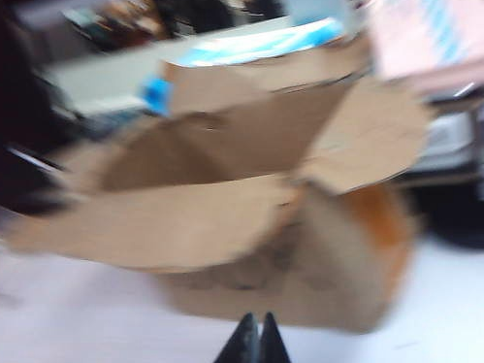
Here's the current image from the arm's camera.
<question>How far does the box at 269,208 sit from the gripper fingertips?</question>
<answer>12 cm</answer>
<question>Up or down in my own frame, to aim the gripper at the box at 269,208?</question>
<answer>down</answer>
